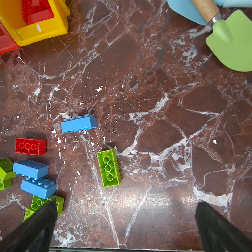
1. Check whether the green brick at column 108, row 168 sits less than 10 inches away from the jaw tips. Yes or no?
yes
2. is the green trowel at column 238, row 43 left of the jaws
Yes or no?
no
